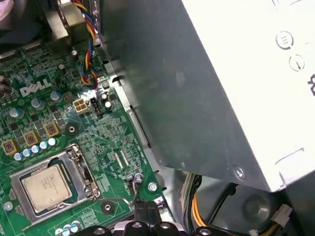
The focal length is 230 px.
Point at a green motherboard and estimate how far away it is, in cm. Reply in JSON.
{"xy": [3, 121], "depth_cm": 19.5}
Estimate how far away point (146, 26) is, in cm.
10.4
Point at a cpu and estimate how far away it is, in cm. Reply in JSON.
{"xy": [47, 188], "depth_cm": 19.0}
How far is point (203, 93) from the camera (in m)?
0.08
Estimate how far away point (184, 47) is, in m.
0.08
